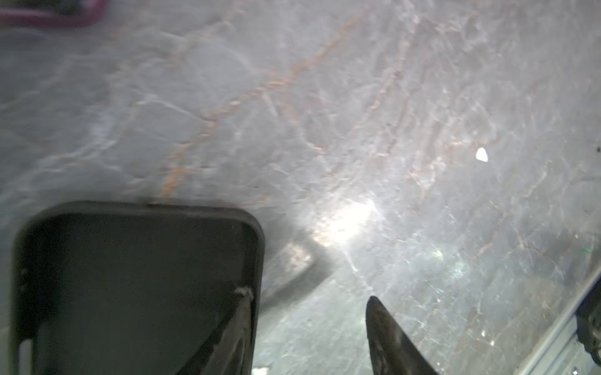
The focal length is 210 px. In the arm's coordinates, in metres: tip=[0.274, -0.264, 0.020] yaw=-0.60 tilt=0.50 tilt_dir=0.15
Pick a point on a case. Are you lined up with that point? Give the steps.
Case: pixel (130, 285)
Spot straight below the gripper: (294, 287)
Error right in the picture ≈ -0.067 m
Error up in the picture ≈ 0.016 m
Picture right, in the arm's axes = (cos(yaw), sin(yaw)) = (cos(-0.60), sin(-0.60)) = (0.825, -0.565)
Picture up, in the arm's axes = (-sin(yaw), cos(yaw)) = (0.565, 0.825)
Move = error right × picture right + error up × picture up = -0.067 × (0.825, -0.565) + 0.016 × (0.565, 0.825) = (-0.046, 0.051) m
New position = tip + move = (0.274, -0.264) + (-0.046, 0.051) = (0.228, -0.213) m
Length of the move = √((-0.046)² + 0.051²) = 0.069 m
Lined up (within 0.02 m)? 0.069 ≥ 0.02, so no
